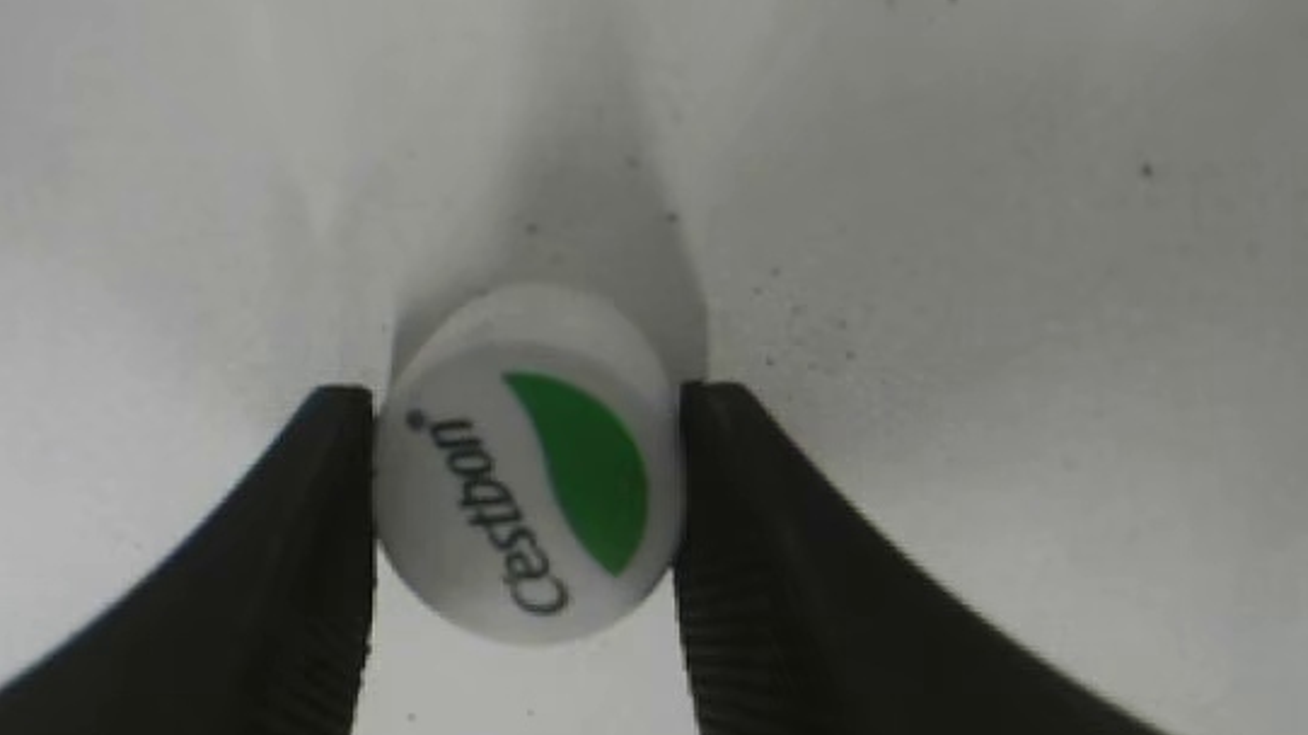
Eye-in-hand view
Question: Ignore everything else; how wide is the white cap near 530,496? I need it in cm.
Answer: My estimate is 2.8 centimetres.

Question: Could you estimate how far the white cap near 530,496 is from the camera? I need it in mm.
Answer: 109 millimetres.

